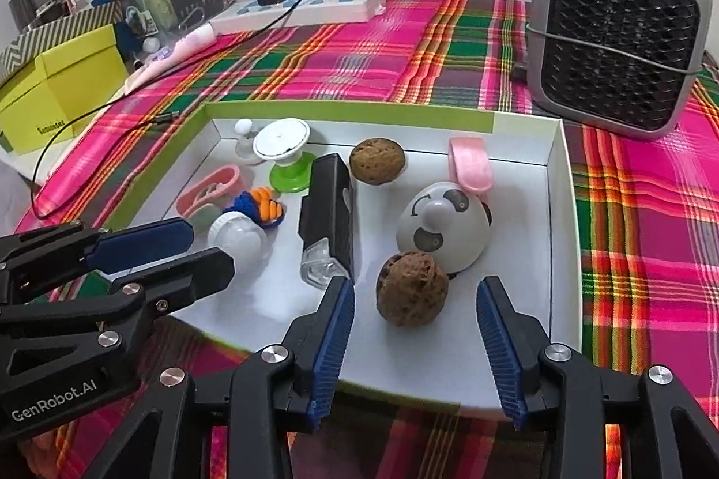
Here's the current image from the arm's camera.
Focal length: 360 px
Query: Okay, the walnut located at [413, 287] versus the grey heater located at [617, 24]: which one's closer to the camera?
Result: The walnut
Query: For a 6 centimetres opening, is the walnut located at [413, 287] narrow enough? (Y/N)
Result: Y
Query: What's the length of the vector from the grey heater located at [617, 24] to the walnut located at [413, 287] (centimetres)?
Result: 18.1 centimetres
